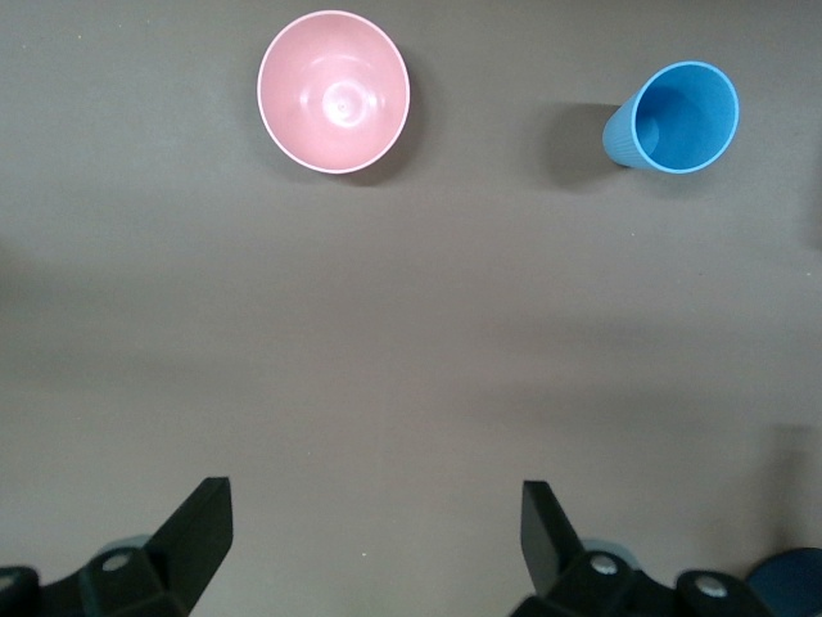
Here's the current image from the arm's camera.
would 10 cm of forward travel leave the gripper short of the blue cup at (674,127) Yes
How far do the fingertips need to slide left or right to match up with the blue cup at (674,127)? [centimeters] Something like 25 cm to the right.
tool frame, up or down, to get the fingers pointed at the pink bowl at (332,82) Shift up.
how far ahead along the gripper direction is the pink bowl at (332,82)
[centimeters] Something like 34 cm.
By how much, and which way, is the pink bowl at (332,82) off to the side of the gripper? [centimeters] That's 6 cm to the left.
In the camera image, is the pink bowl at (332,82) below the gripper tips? No.
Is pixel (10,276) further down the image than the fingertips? No.
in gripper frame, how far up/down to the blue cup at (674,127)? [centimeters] It's 19 cm up.
